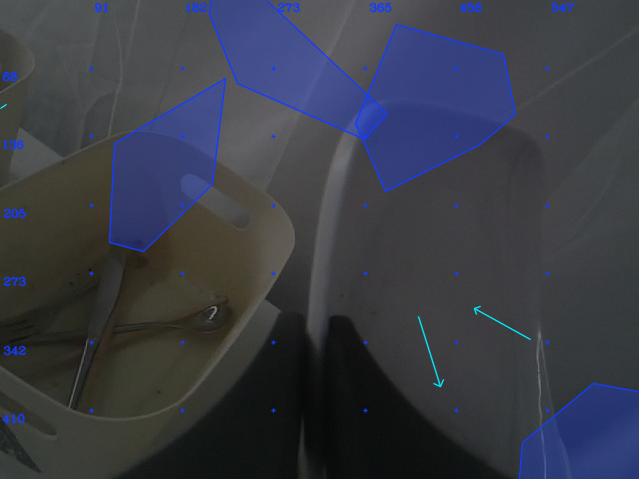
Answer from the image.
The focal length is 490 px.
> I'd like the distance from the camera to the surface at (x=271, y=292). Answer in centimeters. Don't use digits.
sixty-two centimetres
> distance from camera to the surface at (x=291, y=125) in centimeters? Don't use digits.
fifty-one centimetres
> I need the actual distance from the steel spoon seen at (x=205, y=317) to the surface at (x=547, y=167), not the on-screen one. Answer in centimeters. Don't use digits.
thirty-five centimetres
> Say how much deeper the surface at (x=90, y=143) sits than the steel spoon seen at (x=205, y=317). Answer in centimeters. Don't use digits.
sixteen centimetres
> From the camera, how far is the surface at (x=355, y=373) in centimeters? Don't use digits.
nine centimetres
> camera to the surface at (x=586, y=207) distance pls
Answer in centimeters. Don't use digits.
forty-three centimetres
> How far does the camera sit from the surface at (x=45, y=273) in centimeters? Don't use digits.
forty-one centimetres
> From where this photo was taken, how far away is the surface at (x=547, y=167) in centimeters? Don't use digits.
forty-three centimetres
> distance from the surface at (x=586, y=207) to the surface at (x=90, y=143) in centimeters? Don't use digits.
fifty-eight centimetres
